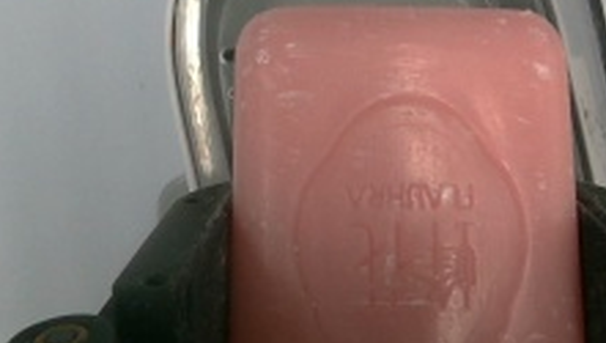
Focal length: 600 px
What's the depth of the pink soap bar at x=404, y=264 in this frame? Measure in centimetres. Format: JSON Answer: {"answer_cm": 7}
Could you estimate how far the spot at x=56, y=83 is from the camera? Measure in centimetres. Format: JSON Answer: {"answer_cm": 18}
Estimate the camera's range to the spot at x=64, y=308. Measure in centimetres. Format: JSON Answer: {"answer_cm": 17}
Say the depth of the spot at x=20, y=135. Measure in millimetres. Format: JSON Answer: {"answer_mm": 180}
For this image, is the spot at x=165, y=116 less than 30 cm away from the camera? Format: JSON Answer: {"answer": true}
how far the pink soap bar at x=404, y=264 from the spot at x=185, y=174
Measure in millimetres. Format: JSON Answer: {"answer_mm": 110}
